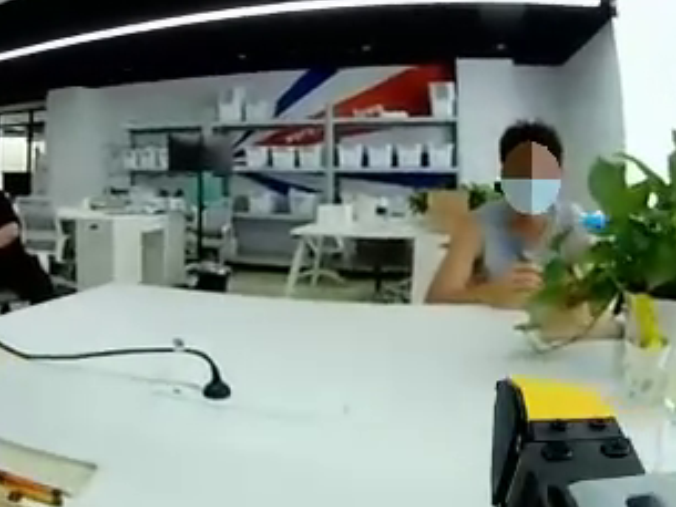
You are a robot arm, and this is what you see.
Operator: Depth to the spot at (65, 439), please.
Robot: Roughly 0.4 metres from the viewpoint.
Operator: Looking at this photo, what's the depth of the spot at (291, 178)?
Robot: Roughly 5.1 metres.
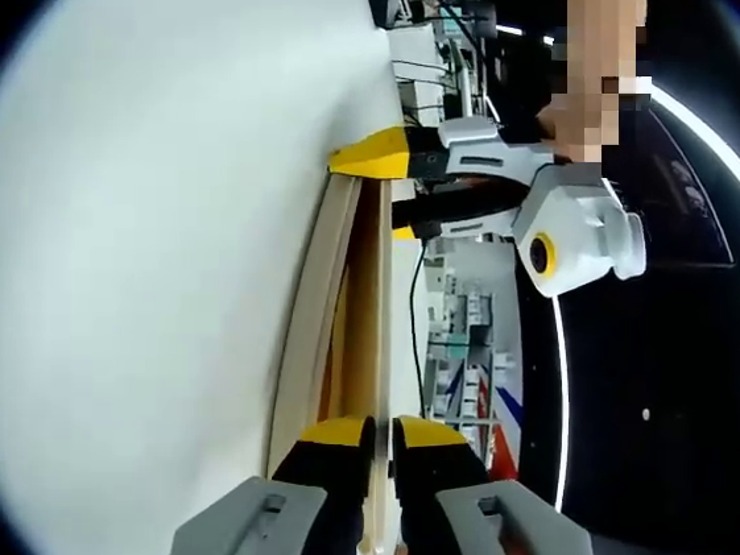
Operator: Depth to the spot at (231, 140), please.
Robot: Roughly 0.1 metres from the viewpoint.
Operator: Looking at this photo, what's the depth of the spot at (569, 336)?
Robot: Roughly 3.1 metres.
